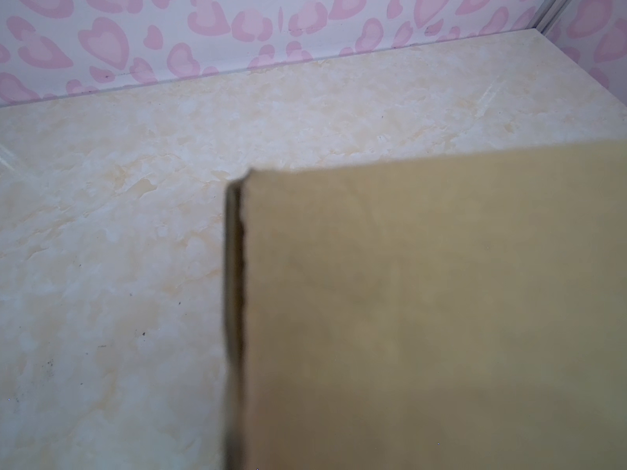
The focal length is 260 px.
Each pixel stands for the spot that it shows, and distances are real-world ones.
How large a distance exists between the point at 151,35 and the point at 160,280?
1.323ft

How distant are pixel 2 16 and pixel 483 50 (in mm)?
850

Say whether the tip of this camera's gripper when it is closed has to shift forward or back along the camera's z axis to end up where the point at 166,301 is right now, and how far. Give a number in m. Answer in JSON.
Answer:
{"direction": "forward", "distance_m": 0.199}

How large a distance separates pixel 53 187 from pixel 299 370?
0.461 meters

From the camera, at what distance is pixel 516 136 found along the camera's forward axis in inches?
19.11

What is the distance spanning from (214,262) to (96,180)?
225mm

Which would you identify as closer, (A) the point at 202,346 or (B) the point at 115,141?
(A) the point at 202,346

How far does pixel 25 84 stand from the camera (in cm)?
40.4

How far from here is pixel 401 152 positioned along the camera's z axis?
0.441 m

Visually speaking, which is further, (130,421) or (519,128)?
(519,128)

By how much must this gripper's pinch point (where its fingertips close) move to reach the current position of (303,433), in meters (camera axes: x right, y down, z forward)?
(0.010, -0.005, -0.029)

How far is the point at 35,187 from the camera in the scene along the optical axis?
0.334 metres

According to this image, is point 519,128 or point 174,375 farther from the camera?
point 519,128

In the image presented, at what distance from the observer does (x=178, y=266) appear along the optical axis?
312 millimetres

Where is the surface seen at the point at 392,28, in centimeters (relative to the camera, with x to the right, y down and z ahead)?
(15.6, -39.8, 56.7)

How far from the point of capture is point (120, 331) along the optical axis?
0.890 ft

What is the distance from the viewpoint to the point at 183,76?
0.477 metres

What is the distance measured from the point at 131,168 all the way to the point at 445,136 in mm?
505

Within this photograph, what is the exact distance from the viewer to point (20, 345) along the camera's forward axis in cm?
25.0

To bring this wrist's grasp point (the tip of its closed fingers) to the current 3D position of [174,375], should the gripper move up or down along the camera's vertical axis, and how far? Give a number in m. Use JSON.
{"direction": "down", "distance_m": 0.088}

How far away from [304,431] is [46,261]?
40.6 centimetres

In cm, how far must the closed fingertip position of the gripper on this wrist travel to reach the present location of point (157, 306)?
26.1

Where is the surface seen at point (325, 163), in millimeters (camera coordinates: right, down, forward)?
(15, -103, 413)

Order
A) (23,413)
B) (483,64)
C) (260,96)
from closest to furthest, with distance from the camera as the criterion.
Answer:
(23,413) → (260,96) → (483,64)

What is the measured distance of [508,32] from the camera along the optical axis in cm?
63.9

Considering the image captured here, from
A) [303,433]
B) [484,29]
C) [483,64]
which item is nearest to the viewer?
[303,433]

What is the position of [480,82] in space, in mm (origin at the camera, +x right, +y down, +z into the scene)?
(309, -269, 542)
